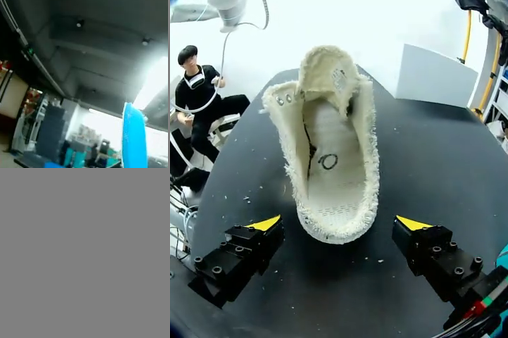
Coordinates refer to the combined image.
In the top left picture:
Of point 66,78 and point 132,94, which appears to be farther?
point 66,78

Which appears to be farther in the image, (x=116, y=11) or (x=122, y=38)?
(x=122, y=38)

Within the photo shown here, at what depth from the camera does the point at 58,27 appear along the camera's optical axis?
10.097ft

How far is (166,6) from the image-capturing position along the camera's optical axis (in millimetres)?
1486

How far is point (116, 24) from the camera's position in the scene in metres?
2.26

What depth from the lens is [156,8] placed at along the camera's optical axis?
5.267ft

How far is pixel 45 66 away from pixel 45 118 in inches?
88.66

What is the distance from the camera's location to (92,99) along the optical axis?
491.4cm

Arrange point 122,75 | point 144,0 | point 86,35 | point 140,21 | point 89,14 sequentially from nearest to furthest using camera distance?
point 144,0
point 140,21
point 89,14
point 86,35
point 122,75

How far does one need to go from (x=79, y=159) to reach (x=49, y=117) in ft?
2.56

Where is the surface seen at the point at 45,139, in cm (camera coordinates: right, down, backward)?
(-62.2, 77.0, -192.4)

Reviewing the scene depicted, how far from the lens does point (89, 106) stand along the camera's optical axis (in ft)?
16.00

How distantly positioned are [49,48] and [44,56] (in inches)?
10.02

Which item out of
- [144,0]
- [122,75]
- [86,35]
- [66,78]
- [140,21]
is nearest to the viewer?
[144,0]

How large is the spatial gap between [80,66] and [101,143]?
2391mm

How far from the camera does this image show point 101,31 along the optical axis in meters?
2.60

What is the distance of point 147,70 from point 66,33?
6.544 feet

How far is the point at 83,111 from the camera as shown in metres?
5.06

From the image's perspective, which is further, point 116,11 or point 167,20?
point 116,11

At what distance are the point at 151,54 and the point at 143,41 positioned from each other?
0.35 meters

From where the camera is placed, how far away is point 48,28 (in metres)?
3.14

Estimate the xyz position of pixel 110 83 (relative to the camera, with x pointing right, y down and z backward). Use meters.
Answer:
(0.756, 0.001, -3.967)

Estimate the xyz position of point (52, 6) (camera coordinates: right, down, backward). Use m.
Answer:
(-0.794, -1.584, -2.570)
